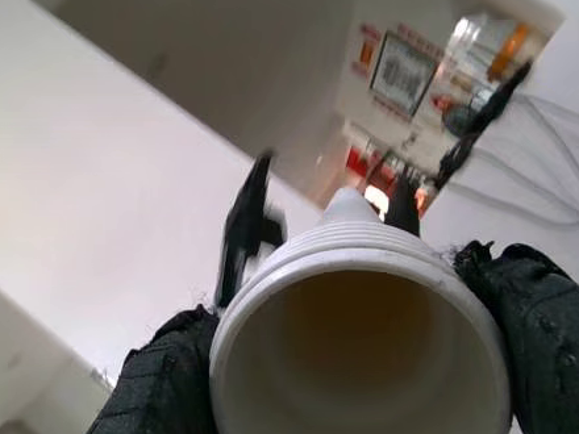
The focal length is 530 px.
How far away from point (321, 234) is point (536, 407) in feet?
0.135

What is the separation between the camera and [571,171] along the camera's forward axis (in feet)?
3.393

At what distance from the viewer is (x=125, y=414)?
66 millimetres

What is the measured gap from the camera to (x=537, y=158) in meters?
1.049

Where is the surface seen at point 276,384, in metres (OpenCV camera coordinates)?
(-0.002, 0.033, 0.103)

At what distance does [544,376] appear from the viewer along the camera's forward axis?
6.7 centimetres

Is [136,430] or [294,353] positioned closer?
[136,430]

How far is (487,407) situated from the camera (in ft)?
0.273

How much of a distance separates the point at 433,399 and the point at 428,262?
34 millimetres

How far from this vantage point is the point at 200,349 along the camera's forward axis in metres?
0.084

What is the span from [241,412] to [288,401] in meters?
0.017

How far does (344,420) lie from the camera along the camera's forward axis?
10.4 centimetres

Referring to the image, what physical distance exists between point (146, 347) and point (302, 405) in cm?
3.7

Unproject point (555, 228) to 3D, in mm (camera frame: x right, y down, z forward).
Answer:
(508, 21, 1001)

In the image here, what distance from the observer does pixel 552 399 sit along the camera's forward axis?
0.065 metres

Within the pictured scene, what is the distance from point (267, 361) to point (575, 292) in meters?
0.057

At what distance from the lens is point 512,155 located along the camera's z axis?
1.057 metres

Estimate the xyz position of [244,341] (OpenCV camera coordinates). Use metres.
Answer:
(-0.008, 0.022, 0.093)

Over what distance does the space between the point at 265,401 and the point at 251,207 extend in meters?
0.157
